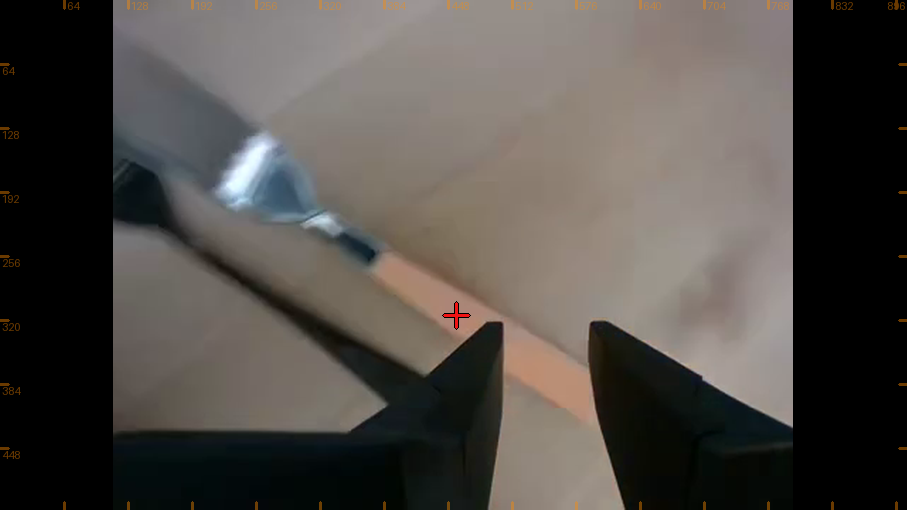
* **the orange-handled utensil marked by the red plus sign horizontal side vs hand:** Left
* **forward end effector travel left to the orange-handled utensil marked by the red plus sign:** 2.2 in
